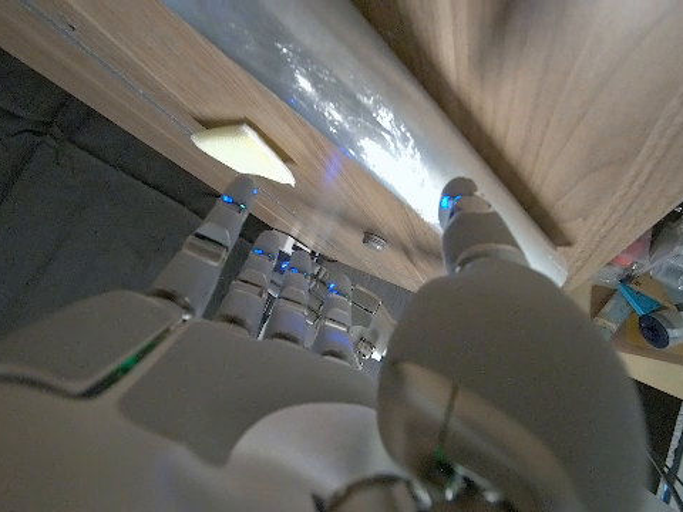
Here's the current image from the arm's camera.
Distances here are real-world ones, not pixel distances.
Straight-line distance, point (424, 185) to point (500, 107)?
1.9 inches
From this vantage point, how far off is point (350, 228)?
20.8 inches
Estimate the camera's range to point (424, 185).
6.4 inches
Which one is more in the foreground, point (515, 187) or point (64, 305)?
Point (515, 187)
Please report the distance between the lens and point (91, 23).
10.0 inches
